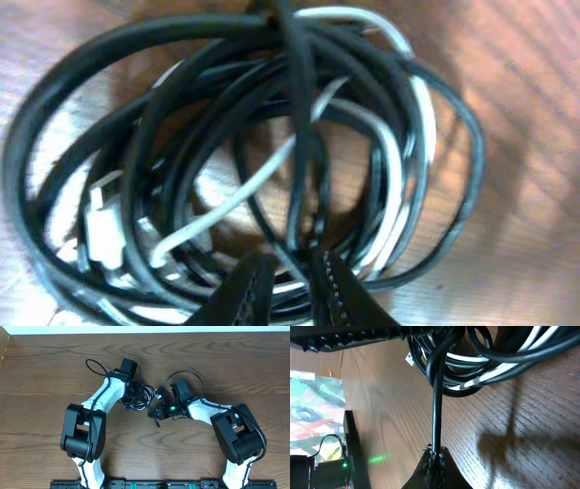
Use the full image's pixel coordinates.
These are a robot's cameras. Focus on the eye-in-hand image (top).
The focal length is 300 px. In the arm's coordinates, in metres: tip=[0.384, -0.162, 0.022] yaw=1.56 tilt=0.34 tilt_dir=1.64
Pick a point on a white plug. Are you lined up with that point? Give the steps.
White plug: pixel (103, 226)
Going straight down, the gripper lands at: (268, 220)
Gap right in the picture: about -0.052 m
Gap up in the picture: about 0.017 m (measured in the arm's xy plane; from this camera angle, the point appears below the landing spot)
Picture right, in the arm's axes = (cos(yaw), sin(yaw)) = (cos(1.56), sin(1.56)) = (0.011, 1.000)
Picture up, in the arm's axes = (-sin(yaw), cos(yaw)) = (-1.000, 0.011)
Move = gap right * picture right + gap up * picture up = -0.052 * (0.011, 1.000) + 0.017 * (-1.000, 0.011) = (-0.018, -0.052) m
Goal = tip + move = (0.384, -0.162) + (-0.018, -0.052) = (0.366, -0.214) m
Length of the move = sqrt((-0.018)^2 + (-0.052)^2) = 0.055 m
Lined up (within 0.02 m)? 0.055 >= 0.02, so no
